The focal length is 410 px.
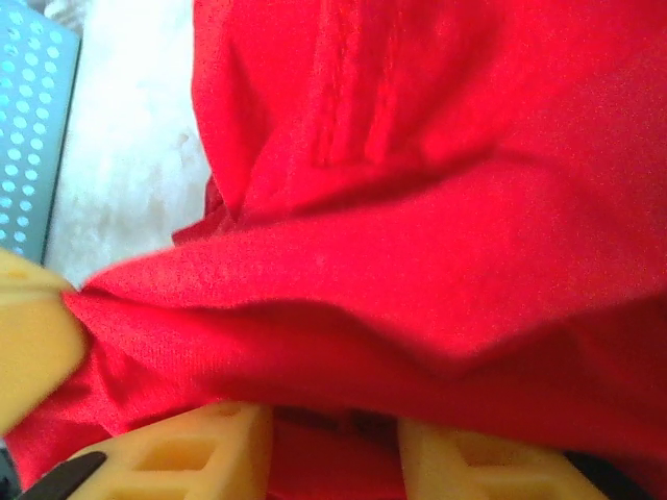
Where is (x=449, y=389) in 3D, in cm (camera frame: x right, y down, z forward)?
(2.1, 2.4, 7.2)

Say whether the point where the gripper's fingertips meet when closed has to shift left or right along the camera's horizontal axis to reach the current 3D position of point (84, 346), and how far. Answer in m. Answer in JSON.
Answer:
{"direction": "left", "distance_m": 0.053}

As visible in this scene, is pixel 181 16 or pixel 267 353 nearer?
pixel 267 353

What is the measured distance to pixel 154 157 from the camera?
294mm

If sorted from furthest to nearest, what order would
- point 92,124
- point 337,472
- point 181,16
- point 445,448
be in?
point 92,124 > point 181,16 > point 337,472 > point 445,448

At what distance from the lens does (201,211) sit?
251 mm

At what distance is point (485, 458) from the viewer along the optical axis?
0.071 metres

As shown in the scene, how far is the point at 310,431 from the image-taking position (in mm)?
89

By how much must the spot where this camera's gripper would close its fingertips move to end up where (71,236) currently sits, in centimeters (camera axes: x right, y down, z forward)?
(-23.9, -5.1, 27.5)

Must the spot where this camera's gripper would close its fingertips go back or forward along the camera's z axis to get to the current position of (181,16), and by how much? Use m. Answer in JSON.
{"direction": "forward", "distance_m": 0.201}

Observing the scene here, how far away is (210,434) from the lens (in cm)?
7.0

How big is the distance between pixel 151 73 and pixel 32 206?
7.48 inches

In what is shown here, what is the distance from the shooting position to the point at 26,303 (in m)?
0.076

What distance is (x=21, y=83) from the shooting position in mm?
369

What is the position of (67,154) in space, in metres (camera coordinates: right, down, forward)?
(-0.261, -0.098, 0.397)

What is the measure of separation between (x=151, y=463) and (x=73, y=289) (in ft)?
0.141

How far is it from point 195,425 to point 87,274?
32.3 cm

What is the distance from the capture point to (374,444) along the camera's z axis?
90 millimetres

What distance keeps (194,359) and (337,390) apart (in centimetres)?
2.7

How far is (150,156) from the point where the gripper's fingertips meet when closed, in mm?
268

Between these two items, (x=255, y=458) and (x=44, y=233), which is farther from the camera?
(x=44, y=233)

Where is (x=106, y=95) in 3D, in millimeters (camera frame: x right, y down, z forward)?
(-200, -140, 357)

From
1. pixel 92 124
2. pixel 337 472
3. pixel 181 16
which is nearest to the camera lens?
pixel 337 472

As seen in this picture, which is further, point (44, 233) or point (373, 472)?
point (44, 233)

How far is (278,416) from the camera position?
0.089m

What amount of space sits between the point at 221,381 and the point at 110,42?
0.403m

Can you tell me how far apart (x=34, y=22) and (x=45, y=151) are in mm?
115
